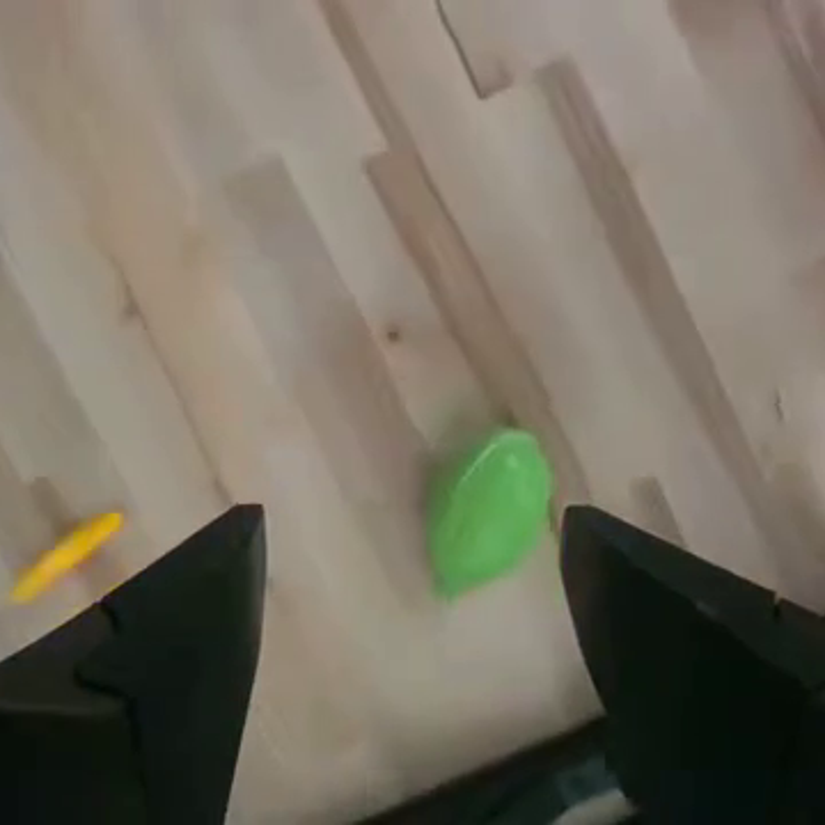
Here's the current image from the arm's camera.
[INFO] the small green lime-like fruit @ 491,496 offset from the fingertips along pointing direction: 20.2 centimetres
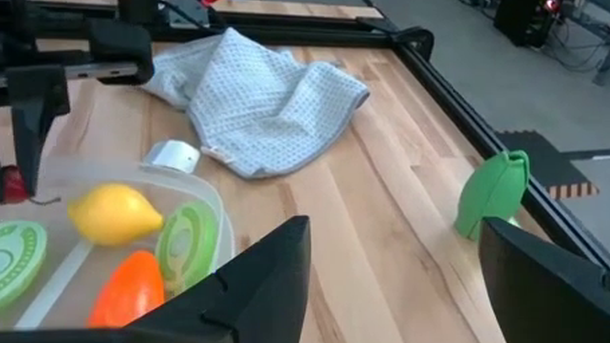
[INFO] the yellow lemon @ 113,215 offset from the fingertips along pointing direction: 16.8 centimetres
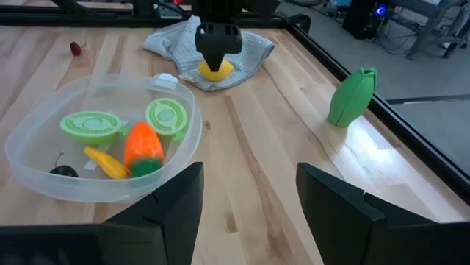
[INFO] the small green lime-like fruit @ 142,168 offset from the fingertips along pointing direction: 10.4 centimetres
